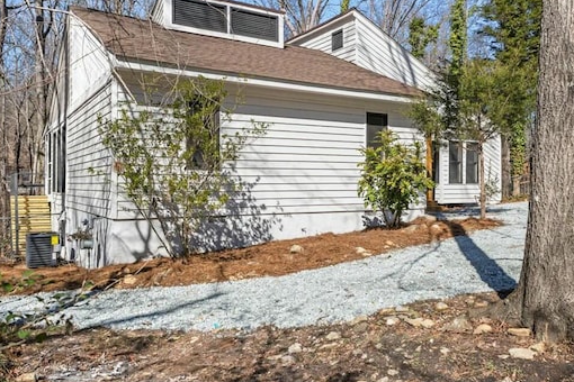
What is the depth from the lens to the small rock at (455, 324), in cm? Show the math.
Opposite edges: (442, 330), (468, 321)
Actual size parallel to the image plane: about 20.1 cm
Size in the image = sqrt((468 - 442)^2 + (330 - 321)^2) = 28 px
Focal length: about 470 px
Depth = focal length * actual size / size in the image = 470 * 20.1 / 28 = 337.4 cm
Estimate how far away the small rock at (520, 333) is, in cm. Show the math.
Opposite edges: (507, 332), (531, 332)
Actual size parallel to the image plane: about 16.3 cm
Size in the image = 531 - 507 = 24 px
Depth = focal length * actual size / size in the image = 470 * 16.3 / 24 = 319.2 cm
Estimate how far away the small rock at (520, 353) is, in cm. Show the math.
Opposite edges: (508, 351), (536, 354)
Actual size parallel to the image plane: about 17.7 cm
Size in the image = sqrt((536 - 508)^2 + (354 - 351)^2) = 28 px
Depth = focal length * actual size / size in the image = 470 * 17.7 / 28 = 297.1 cm
